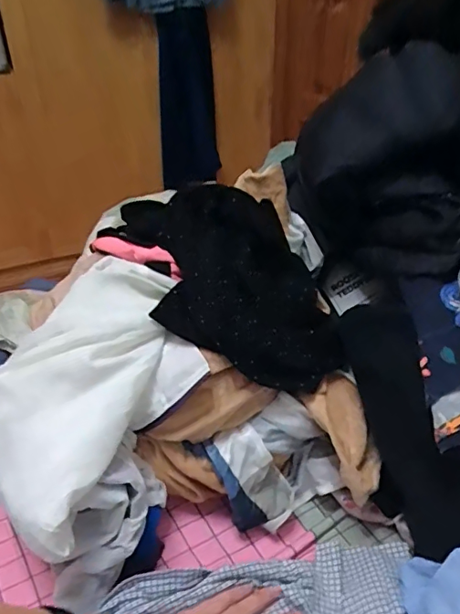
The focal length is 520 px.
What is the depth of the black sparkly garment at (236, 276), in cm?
59.9
